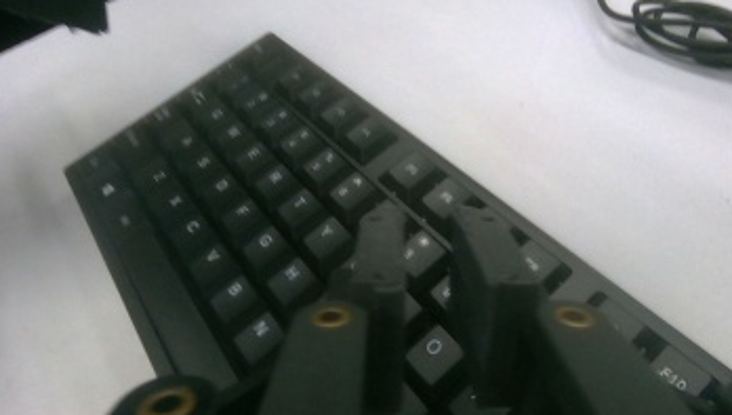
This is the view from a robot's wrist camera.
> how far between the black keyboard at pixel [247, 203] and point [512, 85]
13.7 centimeters
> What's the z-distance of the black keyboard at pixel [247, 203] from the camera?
18.3 centimeters
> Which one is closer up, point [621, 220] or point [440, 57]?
point [621, 220]
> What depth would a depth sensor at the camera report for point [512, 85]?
22.0 centimeters
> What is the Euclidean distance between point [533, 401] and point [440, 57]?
20.6 centimeters
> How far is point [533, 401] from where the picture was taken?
6.9 centimeters
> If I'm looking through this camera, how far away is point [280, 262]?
16.4 centimeters
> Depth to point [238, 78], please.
23.2 centimeters
